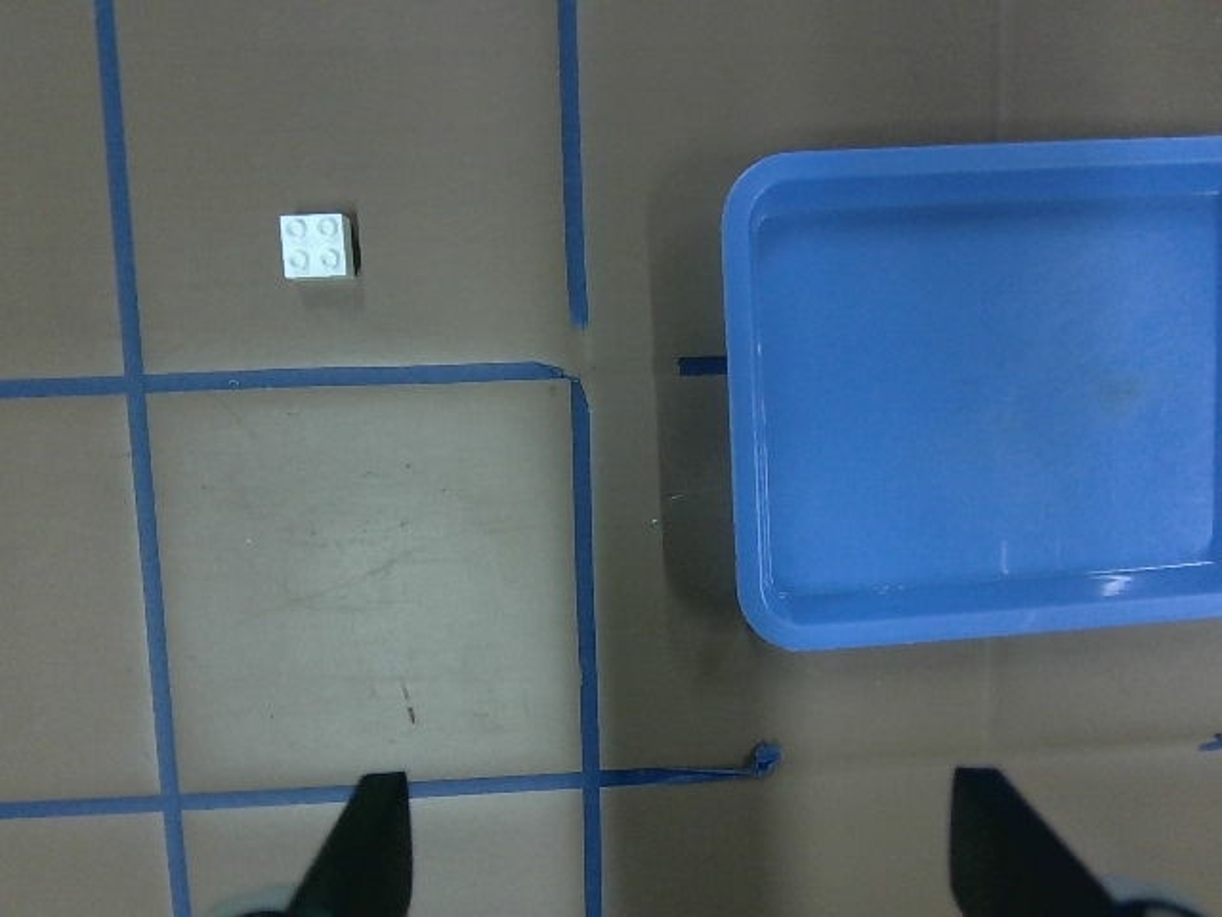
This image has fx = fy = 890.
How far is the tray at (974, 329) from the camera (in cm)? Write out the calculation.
Physical span ≈ 26.5 cm
Opposite edges: (970, 145), (989, 634)
Span in the image = √((989 − 970)² + (634 − 145)²) = 489 px
Distance from the camera = focal length × physical span ÷ span in the image = 890 × 26.5 ÷ 489 = 48.2 cm
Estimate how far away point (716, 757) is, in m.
0.53
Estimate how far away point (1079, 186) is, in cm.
49.1
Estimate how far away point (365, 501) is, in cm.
49.8
